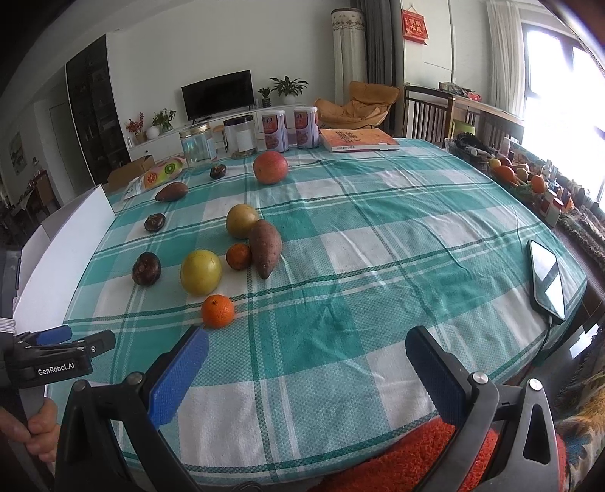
The book remains still. In the picture, must the big orange at 217,308 travel down or up to get to it?
Options: up | down
up
versus the book, is the sweet potato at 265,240 farther or closer in camera depth?
Options: closer | farther
closer
Considering the gripper fingers open to 0.02m, is the sweet potato narrow enough to fit between them?
Options: No | Yes
No
Which horizontal direction in the frame leads the big orange at 217,308 to the book?
Options: right | left
right
Toward the sweet potato at 265,240, how far does the big orange at 217,308 need to go in each camera direction: left/right, up/down, forward/back?
Options: left: 0.039m / down: 0.069m / forward: 0.055m | right: 0.039m / down: 0.069m / forward: 0.055m | left: 0.039m / up: 0.069m / forward: 0.055m | right: 0.039m / up: 0.069m / forward: 0.055m
right: 0.039m / up: 0.069m / forward: 0.055m
